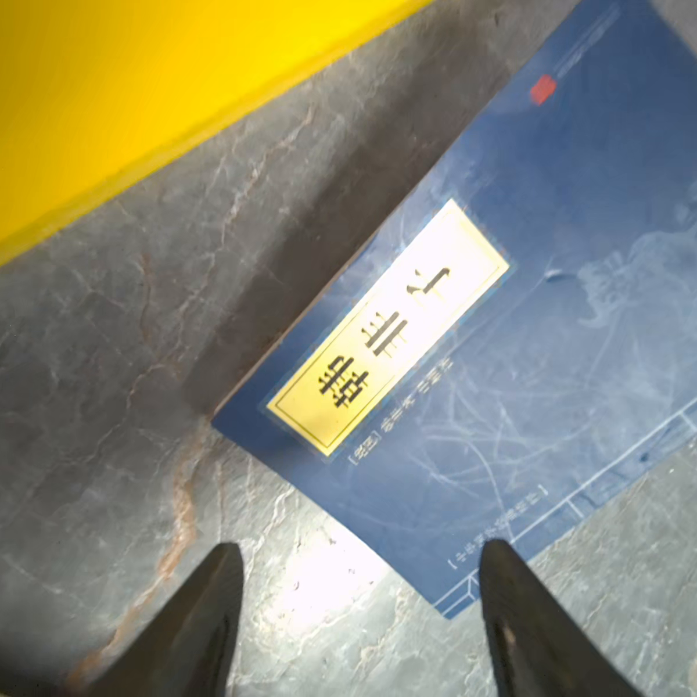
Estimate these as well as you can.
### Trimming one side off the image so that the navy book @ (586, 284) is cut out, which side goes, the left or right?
right

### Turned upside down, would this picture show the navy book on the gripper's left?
yes

